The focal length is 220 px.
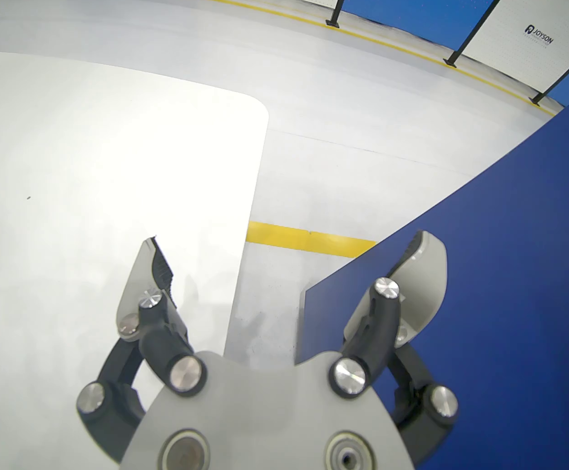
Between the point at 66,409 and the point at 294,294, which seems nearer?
the point at 66,409

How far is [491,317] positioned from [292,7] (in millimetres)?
2981

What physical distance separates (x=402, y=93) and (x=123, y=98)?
6.752 ft

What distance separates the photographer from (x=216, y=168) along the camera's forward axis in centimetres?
26.5

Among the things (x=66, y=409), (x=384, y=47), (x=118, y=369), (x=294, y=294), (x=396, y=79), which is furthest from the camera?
(x=384, y=47)

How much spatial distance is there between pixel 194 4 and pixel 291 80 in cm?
131.0

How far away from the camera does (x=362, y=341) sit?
2.80 inches

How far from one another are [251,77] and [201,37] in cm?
58.5

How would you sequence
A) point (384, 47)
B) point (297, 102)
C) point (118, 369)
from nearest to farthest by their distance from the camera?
point (118, 369)
point (297, 102)
point (384, 47)

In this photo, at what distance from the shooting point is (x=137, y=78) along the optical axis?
304mm

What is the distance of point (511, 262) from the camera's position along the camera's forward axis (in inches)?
6.68

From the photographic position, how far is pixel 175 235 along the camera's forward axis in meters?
0.217

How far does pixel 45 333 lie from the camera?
15.8 centimetres

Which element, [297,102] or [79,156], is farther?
[297,102]

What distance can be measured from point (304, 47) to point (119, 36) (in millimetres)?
1359

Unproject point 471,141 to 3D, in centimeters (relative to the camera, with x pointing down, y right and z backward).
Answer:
(-71.0, 142.4, -157.5)

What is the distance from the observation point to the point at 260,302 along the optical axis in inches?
30.29

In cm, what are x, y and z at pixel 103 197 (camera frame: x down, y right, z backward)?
(-4.0, -19.2, -21.7)

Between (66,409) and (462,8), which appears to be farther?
(462,8)

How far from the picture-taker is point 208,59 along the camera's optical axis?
134.3cm

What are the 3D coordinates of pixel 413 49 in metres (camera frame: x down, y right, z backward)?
(-2.003, 1.398, -2.170)

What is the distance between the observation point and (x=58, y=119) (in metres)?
0.244

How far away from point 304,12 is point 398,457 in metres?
3.010
